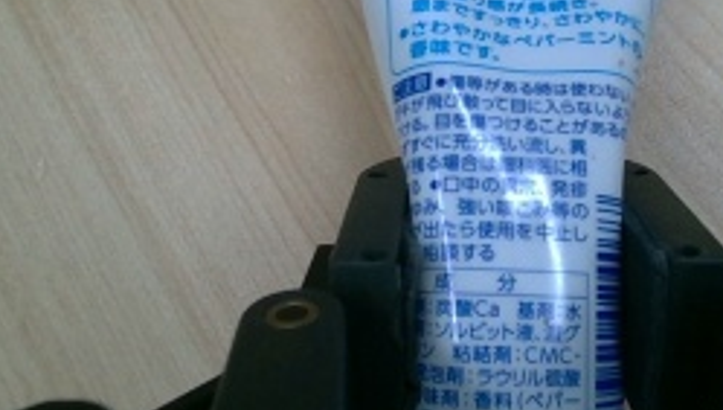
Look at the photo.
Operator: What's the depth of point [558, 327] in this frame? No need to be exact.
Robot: It's about 76 millimeters away.
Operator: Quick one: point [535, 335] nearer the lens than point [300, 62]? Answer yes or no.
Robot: yes
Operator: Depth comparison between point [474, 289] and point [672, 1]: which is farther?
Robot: My answer is point [672, 1].
